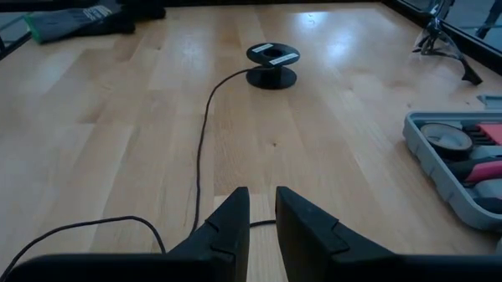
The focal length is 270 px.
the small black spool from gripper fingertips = 0.29 m
